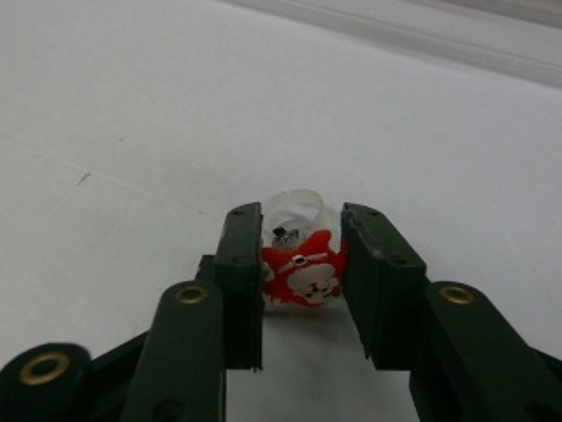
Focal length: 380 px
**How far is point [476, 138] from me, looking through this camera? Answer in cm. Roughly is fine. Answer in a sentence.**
I'd estimate 14 centimeters.

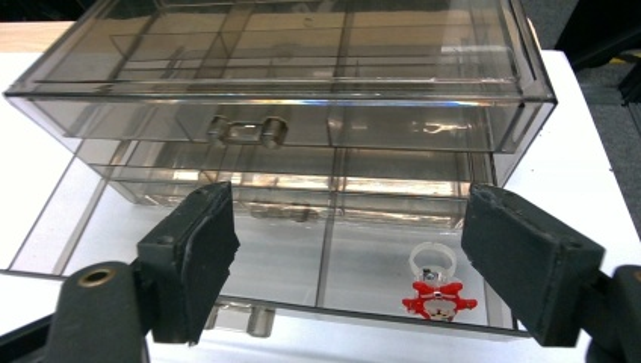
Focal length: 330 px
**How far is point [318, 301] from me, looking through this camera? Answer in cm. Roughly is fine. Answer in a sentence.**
I'd estimate 18 centimeters.

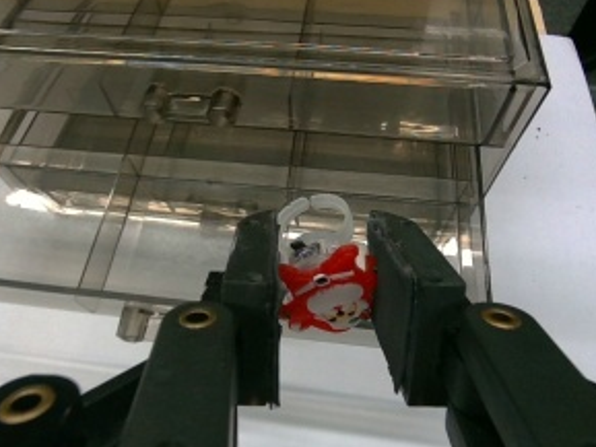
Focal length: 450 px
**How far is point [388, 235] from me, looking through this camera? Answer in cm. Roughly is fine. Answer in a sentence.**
I'd estimate 9 centimeters.

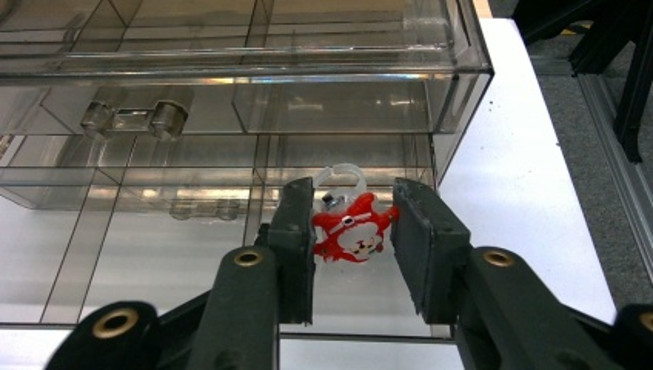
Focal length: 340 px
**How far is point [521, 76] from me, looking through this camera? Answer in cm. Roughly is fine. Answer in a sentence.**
I'd estimate 24 centimeters.

